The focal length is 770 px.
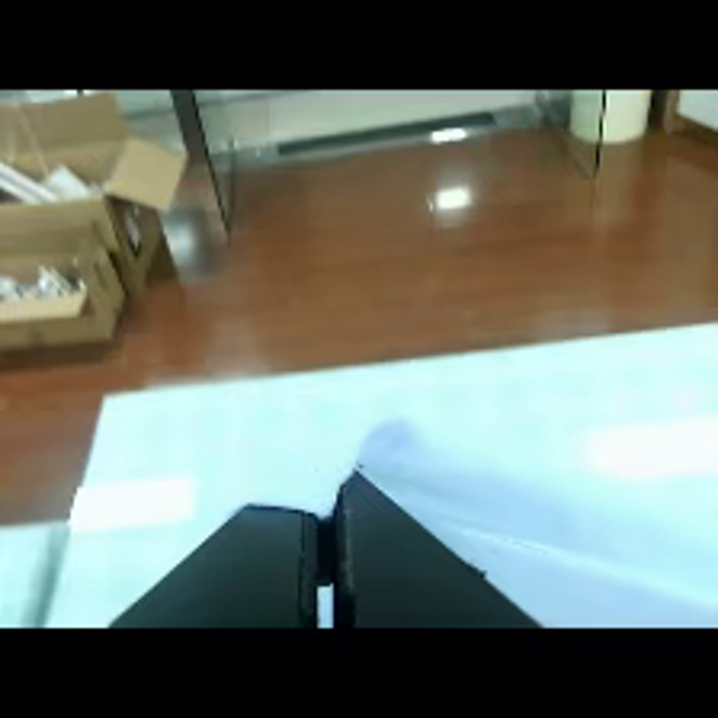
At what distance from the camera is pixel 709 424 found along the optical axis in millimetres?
880

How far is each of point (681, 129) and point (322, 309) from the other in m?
1.304

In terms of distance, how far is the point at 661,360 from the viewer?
3.155 feet

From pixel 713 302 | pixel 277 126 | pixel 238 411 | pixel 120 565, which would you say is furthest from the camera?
pixel 277 126

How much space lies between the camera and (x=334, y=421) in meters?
0.965

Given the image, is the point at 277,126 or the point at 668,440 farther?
the point at 277,126

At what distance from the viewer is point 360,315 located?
73.76 inches

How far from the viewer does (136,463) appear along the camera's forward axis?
0.961 meters

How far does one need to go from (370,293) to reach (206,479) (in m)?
1.091

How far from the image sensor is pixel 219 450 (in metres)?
0.957

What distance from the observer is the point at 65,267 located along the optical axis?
1.951m

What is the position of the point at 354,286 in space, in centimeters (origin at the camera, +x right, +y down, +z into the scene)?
(5.0, -21.6, 196.5)

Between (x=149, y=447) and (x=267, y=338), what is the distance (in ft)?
2.947

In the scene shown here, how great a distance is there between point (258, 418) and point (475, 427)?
275 millimetres

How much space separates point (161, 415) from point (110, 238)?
103.0 cm

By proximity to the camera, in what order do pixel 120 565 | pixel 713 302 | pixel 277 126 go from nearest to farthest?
pixel 120 565 → pixel 713 302 → pixel 277 126

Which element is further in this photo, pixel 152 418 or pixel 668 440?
pixel 152 418

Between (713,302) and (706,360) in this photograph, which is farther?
(713,302)

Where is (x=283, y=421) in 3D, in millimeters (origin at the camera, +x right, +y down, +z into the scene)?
(-64, 64, 978)

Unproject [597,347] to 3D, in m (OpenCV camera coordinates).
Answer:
(0.340, -0.031, 0.995)

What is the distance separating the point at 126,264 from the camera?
198.2 centimetres

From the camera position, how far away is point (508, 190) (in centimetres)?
220.7

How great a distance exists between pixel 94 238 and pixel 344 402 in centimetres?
115.6
